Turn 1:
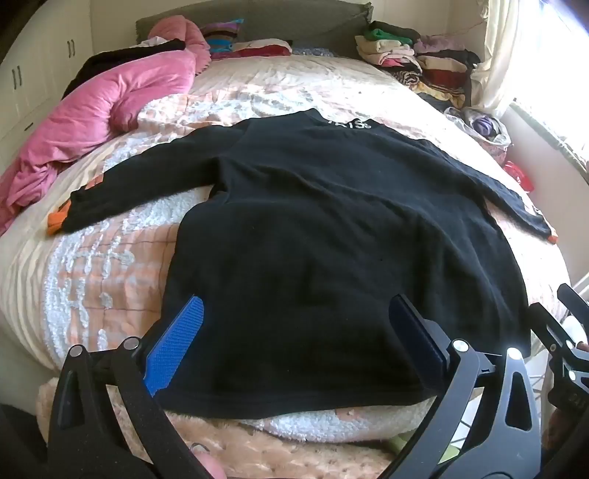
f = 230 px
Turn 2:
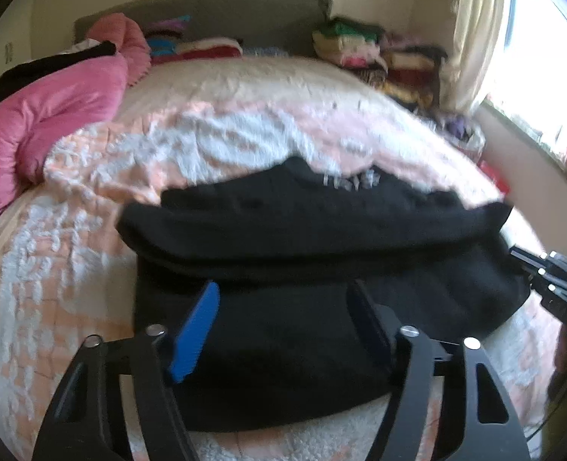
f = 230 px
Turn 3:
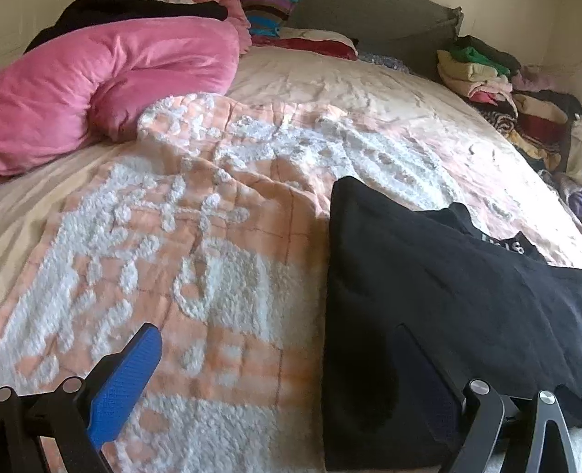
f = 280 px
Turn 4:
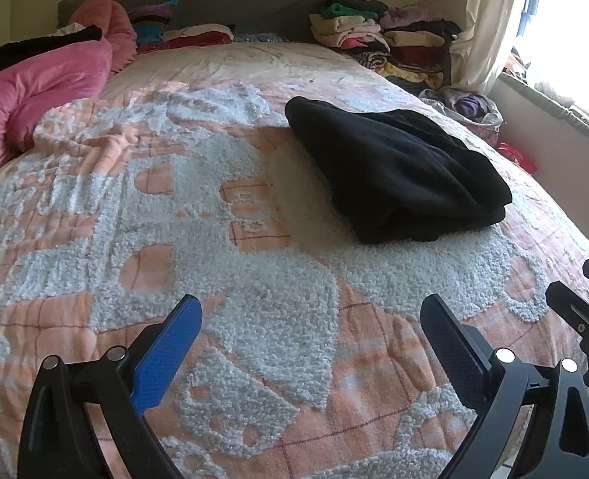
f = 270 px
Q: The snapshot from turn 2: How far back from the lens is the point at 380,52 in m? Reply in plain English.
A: The point at 380,52 lies at roughly 1.155 metres from the camera.
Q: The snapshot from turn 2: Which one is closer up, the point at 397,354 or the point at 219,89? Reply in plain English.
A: In the comparison between the point at 397,354 and the point at 219,89, the closer to the camera is the point at 397,354.
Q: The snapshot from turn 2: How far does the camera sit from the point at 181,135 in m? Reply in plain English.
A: Looking through the camera, the point at 181,135 is about 0.337 metres away.
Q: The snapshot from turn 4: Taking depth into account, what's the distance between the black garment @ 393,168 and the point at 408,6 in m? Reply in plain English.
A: Between the black garment @ 393,168 and the point at 408,6, the distance is 2.122 metres.
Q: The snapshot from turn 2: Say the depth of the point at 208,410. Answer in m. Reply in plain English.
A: The point at 208,410 sits 0.103 metres from the camera.
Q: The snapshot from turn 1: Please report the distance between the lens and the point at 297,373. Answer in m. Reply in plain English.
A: From where the picture was taken, the point at 297,373 is about 0.145 metres away.
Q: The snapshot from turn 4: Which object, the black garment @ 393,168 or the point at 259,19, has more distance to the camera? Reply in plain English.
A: Between the black garment @ 393,168 and the point at 259,19, the object deeper in the scene is the point at 259,19.
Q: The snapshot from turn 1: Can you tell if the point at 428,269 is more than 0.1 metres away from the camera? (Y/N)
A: Y.
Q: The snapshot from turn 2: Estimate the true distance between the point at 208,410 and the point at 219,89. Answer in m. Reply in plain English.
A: Going straight from the point at 208,410 to the point at 219,89 covers 0.714 metres.
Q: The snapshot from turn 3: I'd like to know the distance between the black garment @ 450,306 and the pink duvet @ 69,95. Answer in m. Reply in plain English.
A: The Euclidean distance from the black garment @ 450,306 to the pink duvet @ 69,95 measures 0.498 metres.
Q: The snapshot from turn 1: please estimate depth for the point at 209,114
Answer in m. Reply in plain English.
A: From the lens, the point at 209,114 is about 0.429 metres away.
